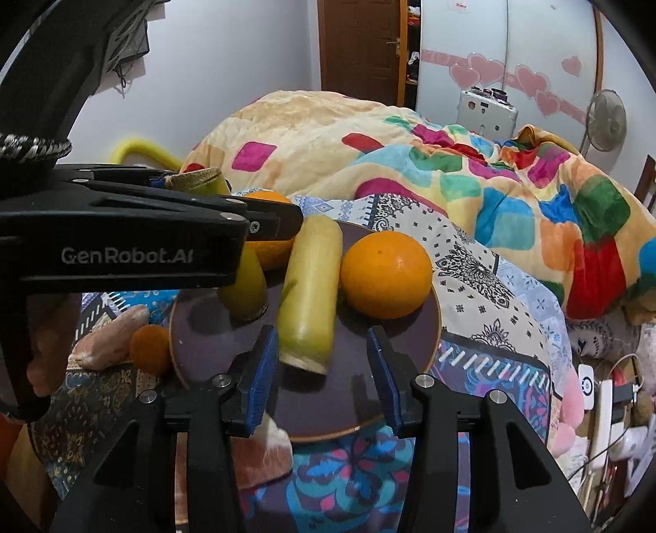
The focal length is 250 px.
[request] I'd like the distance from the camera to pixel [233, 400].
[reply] That's 6.9 cm.
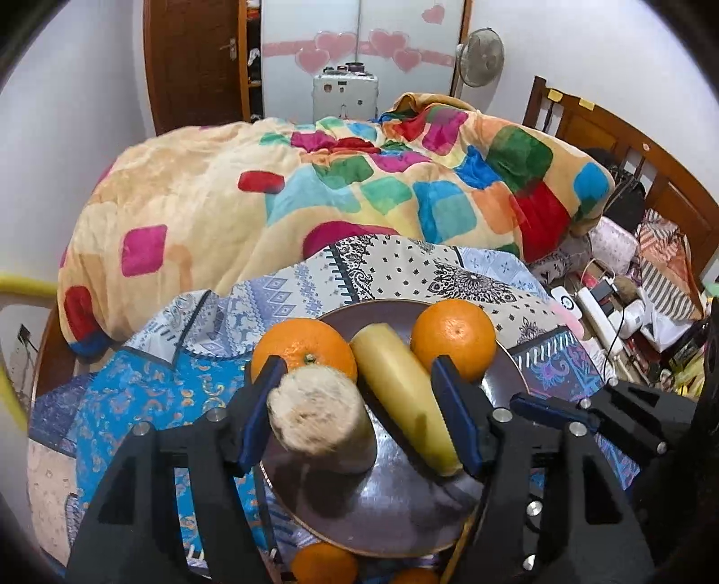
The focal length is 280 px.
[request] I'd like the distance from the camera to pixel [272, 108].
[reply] That's 145.9 cm.
